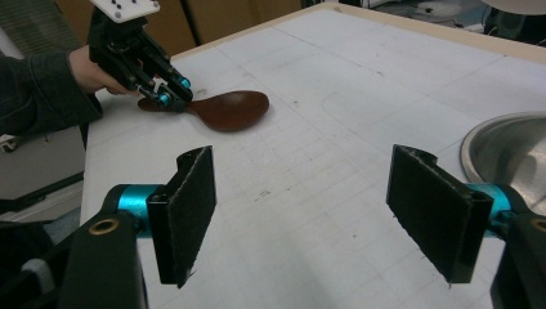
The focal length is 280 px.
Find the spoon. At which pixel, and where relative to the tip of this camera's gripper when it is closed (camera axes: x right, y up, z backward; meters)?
(231, 110), offset (-0.061, 0.060, -0.231)

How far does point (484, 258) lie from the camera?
17.2 centimetres

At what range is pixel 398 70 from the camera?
0.360 meters

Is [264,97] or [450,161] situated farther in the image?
[264,97]

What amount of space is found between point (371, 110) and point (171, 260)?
28.2 centimetres

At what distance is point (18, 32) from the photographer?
2271 mm

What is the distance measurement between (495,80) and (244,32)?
0.509 m

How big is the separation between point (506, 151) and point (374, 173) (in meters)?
0.106

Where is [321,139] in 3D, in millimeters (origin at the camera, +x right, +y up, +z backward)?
(49, 14, -287)

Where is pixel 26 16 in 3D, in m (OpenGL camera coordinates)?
(-1.989, 1.108, -2.243)

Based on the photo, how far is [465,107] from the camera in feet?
0.922

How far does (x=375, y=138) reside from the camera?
0.893ft

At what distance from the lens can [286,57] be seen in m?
0.458

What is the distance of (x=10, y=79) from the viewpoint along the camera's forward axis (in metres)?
0.353

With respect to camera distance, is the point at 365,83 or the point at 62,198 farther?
the point at 62,198

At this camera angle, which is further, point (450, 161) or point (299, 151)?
point (299, 151)

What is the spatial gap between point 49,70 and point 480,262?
49.2 centimetres

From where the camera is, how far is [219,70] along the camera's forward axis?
1.547 feet
